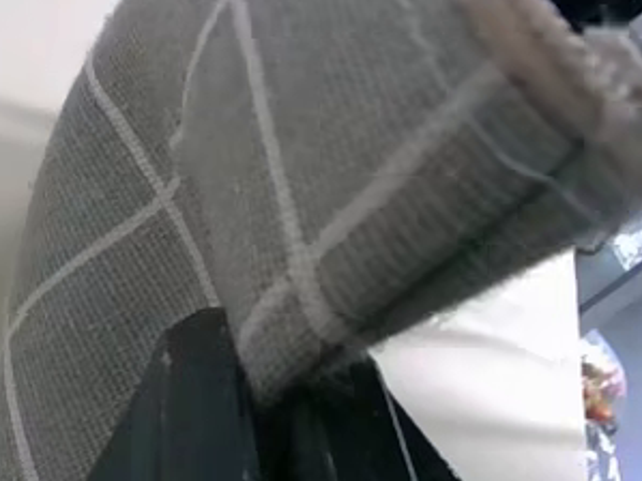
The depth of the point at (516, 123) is 0.063 metres.
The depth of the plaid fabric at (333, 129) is 0.074 metres.
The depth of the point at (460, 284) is 0.069 metres.
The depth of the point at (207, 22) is 0.108 metres.
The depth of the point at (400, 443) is 0.068 metres.
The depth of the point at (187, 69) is 0.109 metres.
